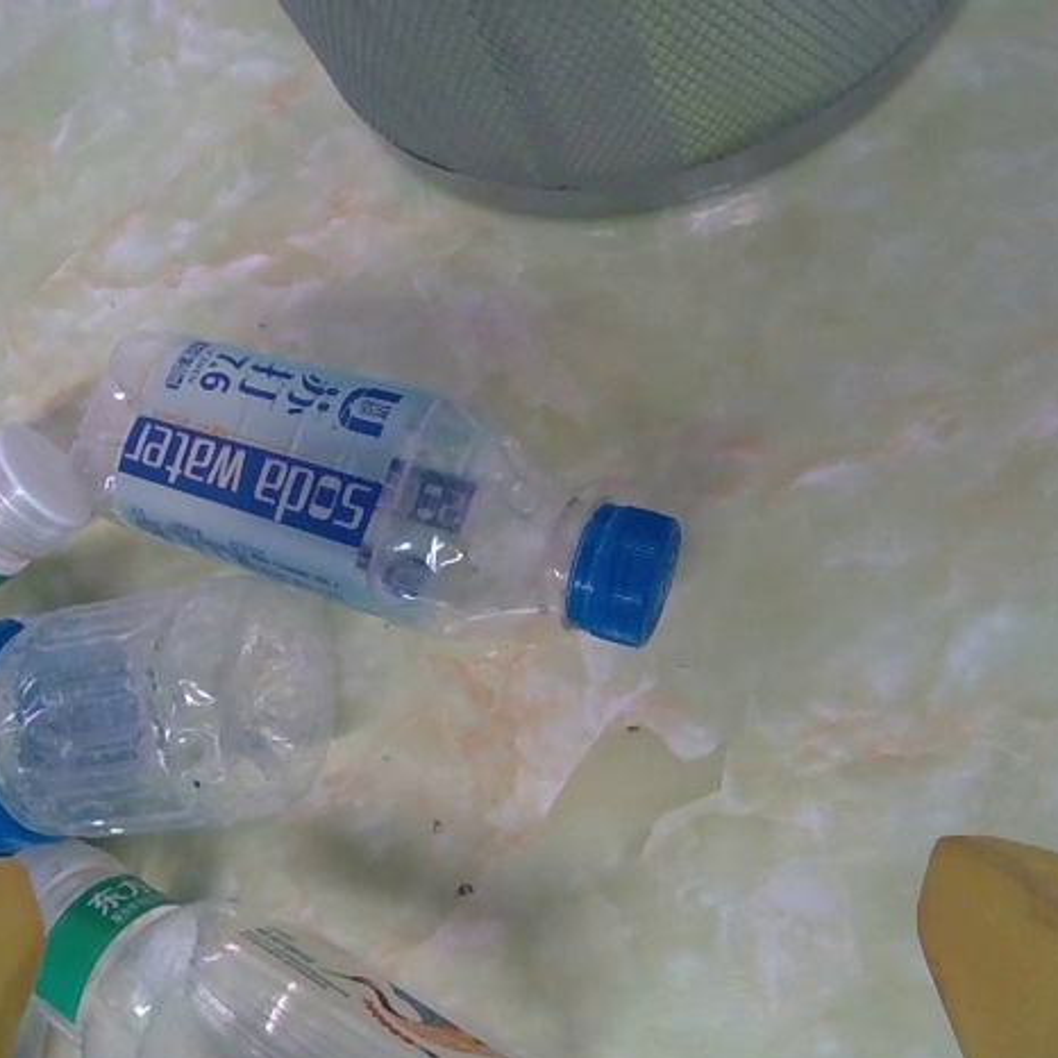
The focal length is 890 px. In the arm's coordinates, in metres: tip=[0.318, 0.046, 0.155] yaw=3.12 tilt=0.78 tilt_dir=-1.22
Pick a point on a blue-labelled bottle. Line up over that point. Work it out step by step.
Blue-labelled bottle: at (153, 714)
Spot straight below the gripper: (668, 834)
Error right in the image ≈ -0.107 m
Error up in the image ≈ 0.030 m
Image right, in the arm's axes = (cos(yaw), sin(yaw)) = (cos(3.12), sin(3.12)) = (-1.000, 0.022)
Image up, in the arm's axes = (-sin(yaw), cos(yaw)) = (-0.022, -1.000)
Move = error right × image right + error up × image up = -0.107 × (-1.000, 0.022) + 0.030 × (-0.022, -1.000) = (0.106, -0.032) m
Goal = tip + move = (0.318, 0.046) + (0.106, -0.032) = (0.424, 0.014) m
Length of the move = √(0.106² + (-0.032)²) = 0.111 m
Lined up already (within 0.02 m)? 0.111 ≥ 0.02, so no
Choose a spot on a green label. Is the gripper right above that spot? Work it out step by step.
Green label: at (123, 897)
Spot straight below the gripper: (668, 834)
Error right in the image ≈ -0.139 m
Error up in the image ≈ -0.015 m
Image right, in the arm's axes = (cos(yaw), sin(yaw)) = (cos(3.12), sin(3.12)) = (-1.000, 0.022)
Image up, in the arm's axes = (-sin(yaw), cos(yaw)) = (-0.022, -1.000)
Move = error right × image right + error up × image up = -0.139 × (-1.000, 0.022) + (-0.015) × (-0.022, -1.000) = (0.139, 0.012) m
Goal = tip + move = (0.318, 0.046) + (0.139, 0.012) = (0.457, 0.058) m
Length of the move = √(0.139² + 0.012²) = 0.140 m
Lined up (within 0.02 m)? 0.140 ≥ 0.02, so no
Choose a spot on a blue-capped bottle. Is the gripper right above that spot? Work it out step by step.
Blue-capped bottle: at (359, 489)
Spot straight below the gripper: (668, 834)
Error right in the image ≈ -0.057 m
Error up in the image ≈ 0.080 m
Image right, in the arm's axes = (cos(yaw), sin(yaw)) = (cos(3.12), sin(3.12)) = (-1.000, 0.022)
Image up, in the arm's axes = (-sin(yaw), cos(yaw)) = (-0.022, -1.000)
Move = error right × image right + error up × image up = -0.057 × (-1.000, 0.022) + 0.080 × (-0.022, -1.000) = (0.055, -0.081) m
Goal = tip + move = (0.318, 0.046) + (0.055, -0.081) = (0.373, -0.035) m
Length of the move = √(0.055² + (-0.081)²) = 0.098 m
Lined up (within 0.02 m)? 0.098 ≥ 0.02, so no
